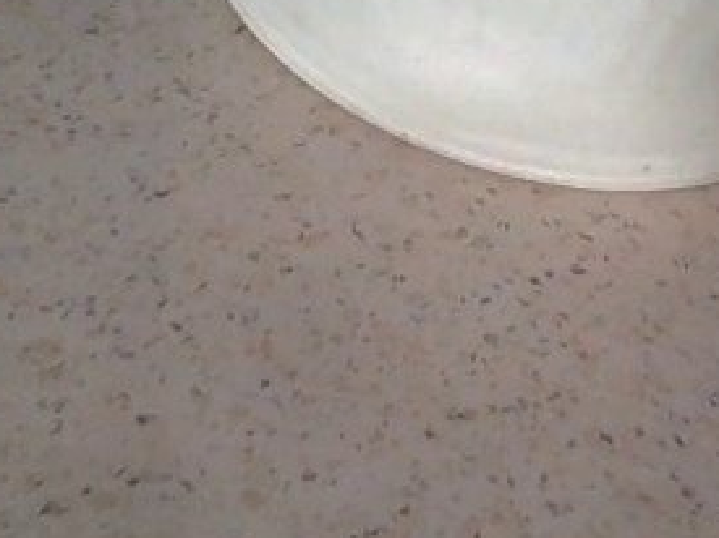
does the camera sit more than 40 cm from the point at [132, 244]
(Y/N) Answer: N
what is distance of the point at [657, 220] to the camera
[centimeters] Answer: Maybe 26.8 cm.
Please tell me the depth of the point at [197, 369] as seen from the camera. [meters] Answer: I'd estimate 0.221 m.
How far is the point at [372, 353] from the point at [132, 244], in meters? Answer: Approximately 0.062 m.
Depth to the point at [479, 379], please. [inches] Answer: Close to 9.1 in.
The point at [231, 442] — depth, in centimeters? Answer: Roughly 21.2 cm from the viewpoint.
